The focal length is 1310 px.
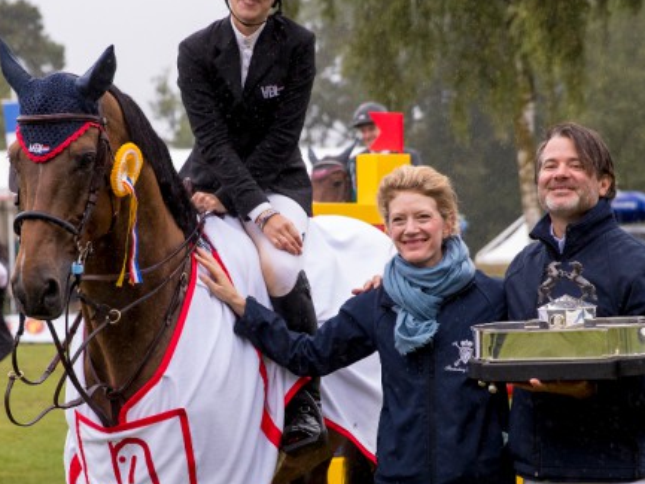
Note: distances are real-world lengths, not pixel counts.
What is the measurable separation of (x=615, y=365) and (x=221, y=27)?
7.01 ft

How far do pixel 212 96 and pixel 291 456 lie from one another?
1397mm

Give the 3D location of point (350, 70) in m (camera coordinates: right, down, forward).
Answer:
(0.46, -2.78, 21.35)

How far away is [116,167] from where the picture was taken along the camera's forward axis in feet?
13.6

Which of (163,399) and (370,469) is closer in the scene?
(163,399)

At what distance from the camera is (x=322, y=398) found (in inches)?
210

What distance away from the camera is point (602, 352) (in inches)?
141

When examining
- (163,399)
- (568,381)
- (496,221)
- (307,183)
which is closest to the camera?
(568,381)

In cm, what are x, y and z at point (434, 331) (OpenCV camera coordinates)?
(34, 28, 407)

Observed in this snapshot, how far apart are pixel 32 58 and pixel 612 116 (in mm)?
31953

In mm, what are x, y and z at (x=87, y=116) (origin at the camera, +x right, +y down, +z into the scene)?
(-736, -391, 4078)

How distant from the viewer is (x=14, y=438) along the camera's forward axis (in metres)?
13.7

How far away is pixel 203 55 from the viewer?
4887 millimetres

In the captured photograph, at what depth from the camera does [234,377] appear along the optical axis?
14.7 feet

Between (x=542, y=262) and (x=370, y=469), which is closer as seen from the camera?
(x=542, y=262)

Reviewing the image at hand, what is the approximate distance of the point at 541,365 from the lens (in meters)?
3.63

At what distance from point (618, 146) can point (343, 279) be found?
1746 inches

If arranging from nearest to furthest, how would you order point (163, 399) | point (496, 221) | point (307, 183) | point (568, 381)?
point (568, 381), point (163, 399), point (307, 183), point (496, 221)

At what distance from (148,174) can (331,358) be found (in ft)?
2.92

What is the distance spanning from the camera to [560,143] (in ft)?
13.2

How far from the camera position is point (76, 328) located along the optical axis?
4511 millimetres

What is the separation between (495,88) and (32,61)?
50.6m

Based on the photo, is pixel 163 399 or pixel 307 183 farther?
pixel 307 183
